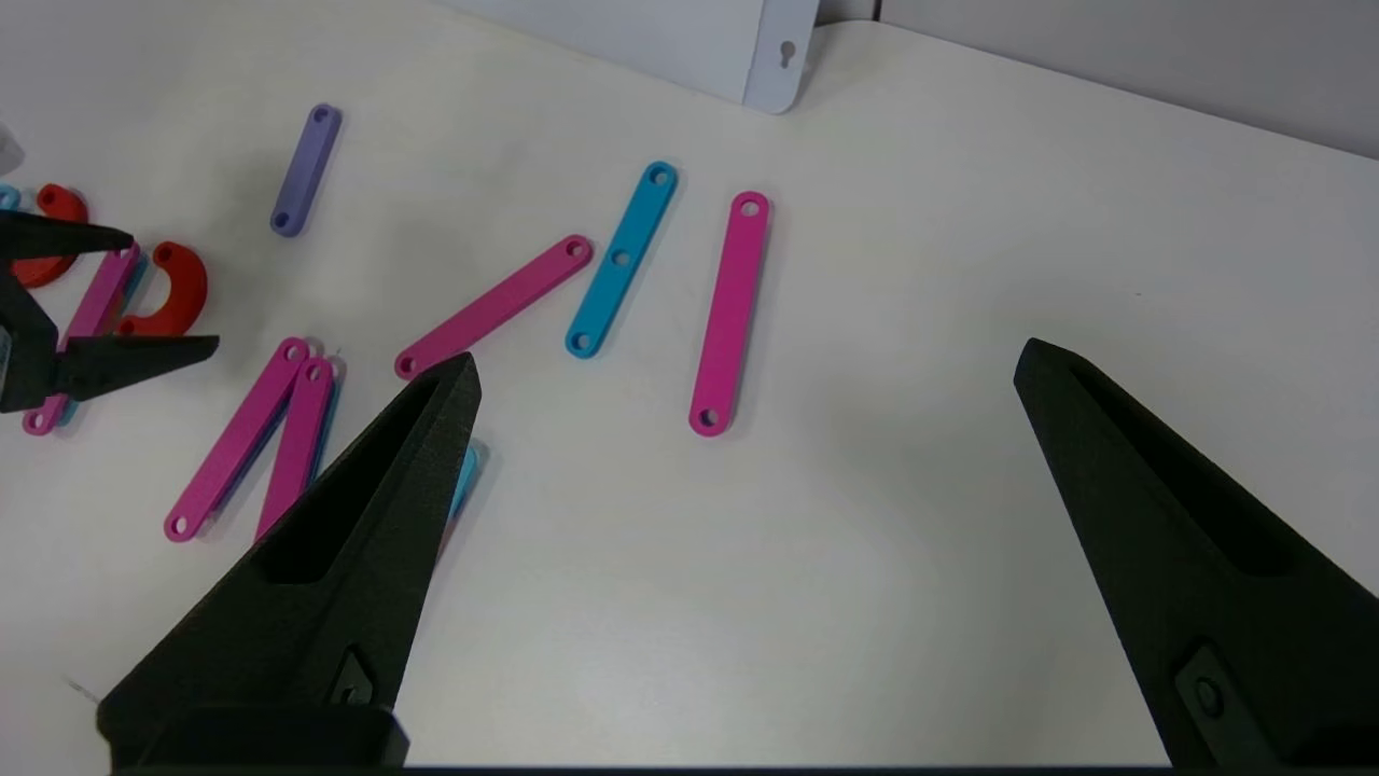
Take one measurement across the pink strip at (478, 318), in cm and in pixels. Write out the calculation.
True size ≈ 13.1 cm
Opposite edges: (399, 375), (588, 241)
Size in the image = sqrt((588 - 399)^2 + (375 - 241)^2) = 232 px
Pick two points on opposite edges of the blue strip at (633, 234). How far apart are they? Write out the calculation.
True size ≈ 12.0 cm
Opposite edges: (576, 357), (667, 162)
Size in the image = sqrt((667 - 576)^2 + (357 - 162)^2) = 215 px
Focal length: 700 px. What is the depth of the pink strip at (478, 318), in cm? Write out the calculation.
Depth = focal length * true size / size in the image = 700 * 13.1 / 232 = 39.5 cm
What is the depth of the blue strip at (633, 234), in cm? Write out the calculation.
Depth = focal length * true size / size in the image = 700 * 12.0 / 215 = 39.1 cm
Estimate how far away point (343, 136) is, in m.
0.44
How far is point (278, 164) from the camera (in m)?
0.44
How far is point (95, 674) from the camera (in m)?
0.39
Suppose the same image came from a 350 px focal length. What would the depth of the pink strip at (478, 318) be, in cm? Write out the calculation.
Depth = focal length * true size / size in the image = 350 * 13.1 / 232 = 19.8 cm
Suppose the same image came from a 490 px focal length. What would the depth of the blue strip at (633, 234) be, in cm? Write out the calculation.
Depth = focal length * true size / size in the image = 490 * 12.0 / 215 = 27.3 cm
